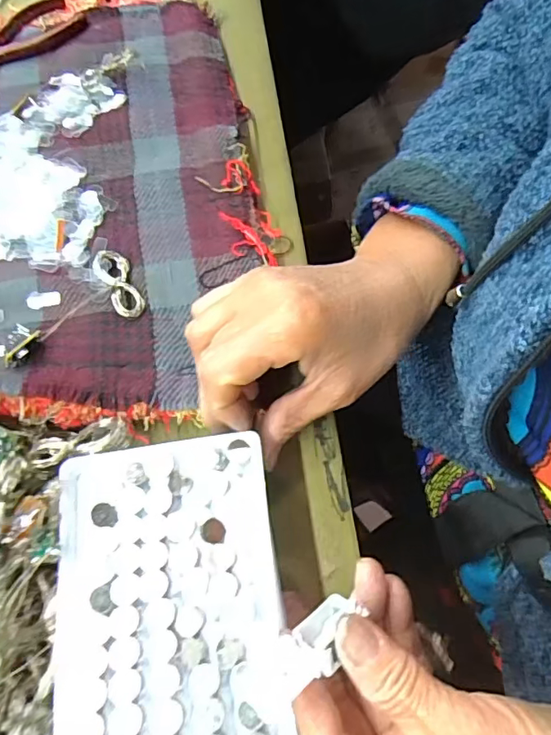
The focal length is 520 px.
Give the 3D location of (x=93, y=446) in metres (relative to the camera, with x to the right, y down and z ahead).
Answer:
(-0.088, 0.038, 0.255)

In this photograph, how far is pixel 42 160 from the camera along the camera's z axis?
32.8cm

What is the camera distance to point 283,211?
32.3cm

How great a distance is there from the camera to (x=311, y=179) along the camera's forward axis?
1087mm

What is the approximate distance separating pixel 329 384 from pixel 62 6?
379 mm

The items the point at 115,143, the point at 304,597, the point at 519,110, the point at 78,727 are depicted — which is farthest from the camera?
the point at 115,143

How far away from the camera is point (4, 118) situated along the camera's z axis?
34.4cm

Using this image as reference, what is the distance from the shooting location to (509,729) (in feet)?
0.583

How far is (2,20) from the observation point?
38.8cm

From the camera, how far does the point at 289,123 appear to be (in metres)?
0.792

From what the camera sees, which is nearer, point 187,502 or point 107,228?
point 187,502

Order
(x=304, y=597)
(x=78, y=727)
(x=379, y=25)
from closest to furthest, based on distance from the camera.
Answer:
(x=78, y=727) < (x=304, y=597) < (x=379, y=25)

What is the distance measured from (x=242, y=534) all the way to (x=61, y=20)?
401mm

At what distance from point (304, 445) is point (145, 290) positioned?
0.125 metres

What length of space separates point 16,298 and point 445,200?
0.243 metres

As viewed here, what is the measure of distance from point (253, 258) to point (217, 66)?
164 mm

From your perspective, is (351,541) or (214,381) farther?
(351,541)

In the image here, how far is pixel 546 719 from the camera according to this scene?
184 mm

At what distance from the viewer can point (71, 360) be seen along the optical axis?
0.886ft

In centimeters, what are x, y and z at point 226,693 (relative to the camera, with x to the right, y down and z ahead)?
(-1.9, 13.0, 21.4)

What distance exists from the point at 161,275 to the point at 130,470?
0.379ft

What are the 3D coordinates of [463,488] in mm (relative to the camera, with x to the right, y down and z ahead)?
(117, 75, 325)

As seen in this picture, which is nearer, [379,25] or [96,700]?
[96,700]
